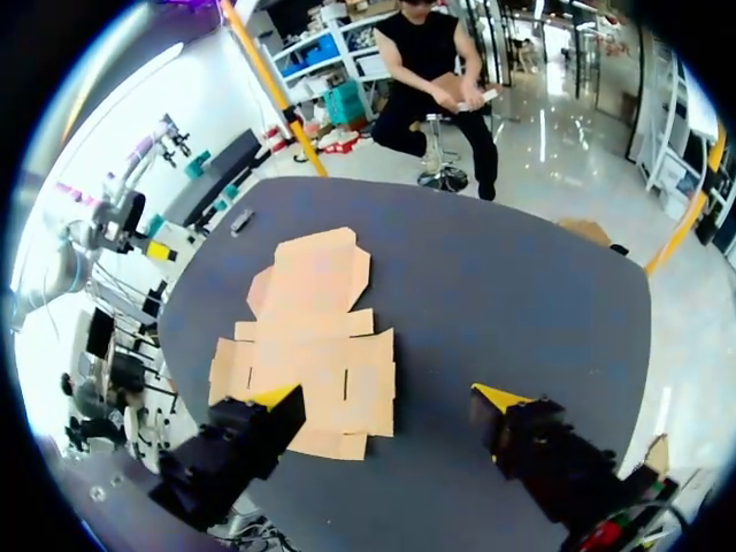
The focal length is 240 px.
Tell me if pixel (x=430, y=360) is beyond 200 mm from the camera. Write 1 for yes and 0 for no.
1
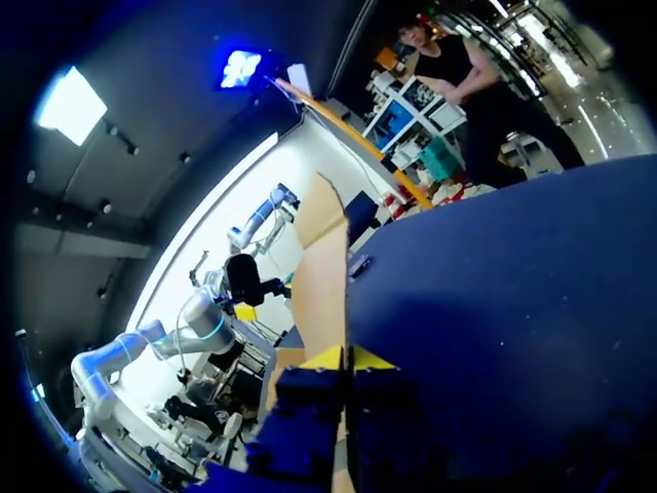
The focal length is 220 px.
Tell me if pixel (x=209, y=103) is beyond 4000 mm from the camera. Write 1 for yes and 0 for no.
0
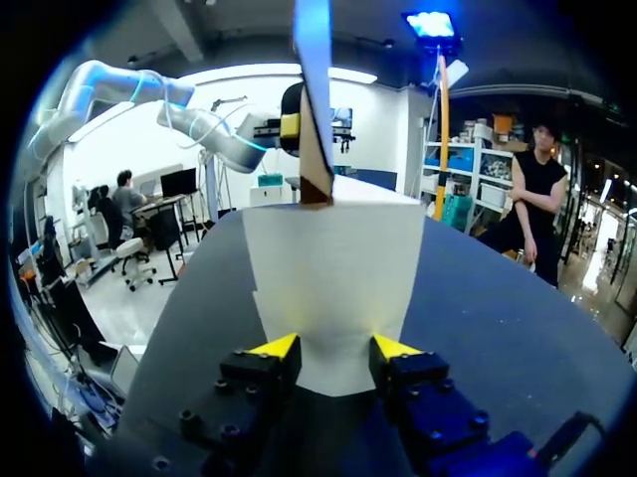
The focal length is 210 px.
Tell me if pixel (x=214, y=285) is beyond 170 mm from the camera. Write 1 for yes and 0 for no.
1
